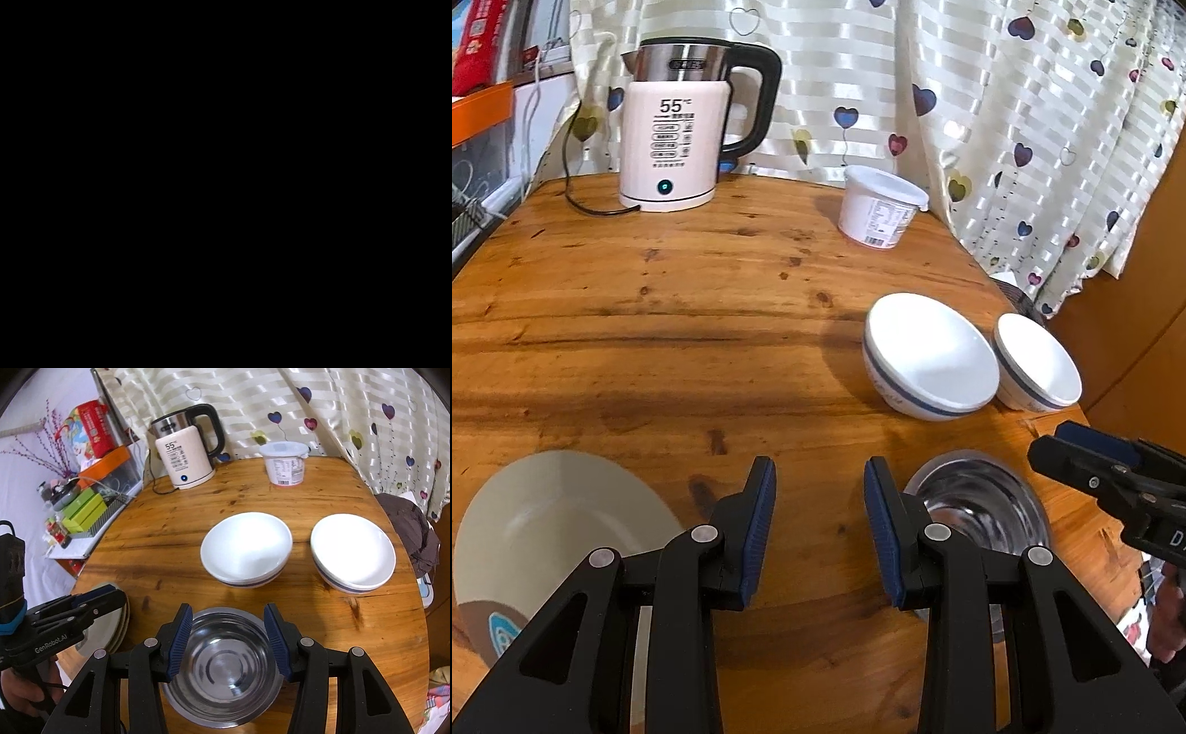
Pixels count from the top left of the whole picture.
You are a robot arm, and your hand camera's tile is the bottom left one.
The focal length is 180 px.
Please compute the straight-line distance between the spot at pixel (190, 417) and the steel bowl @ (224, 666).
~56.1 centimetres
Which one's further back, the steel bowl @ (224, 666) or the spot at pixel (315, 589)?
The farther one is the spot at pixel (315, 589).
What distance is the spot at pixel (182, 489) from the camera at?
The spot at pixel (182, 489) sits about 51.5 centimetres away.
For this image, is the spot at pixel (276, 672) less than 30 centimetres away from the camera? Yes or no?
yes
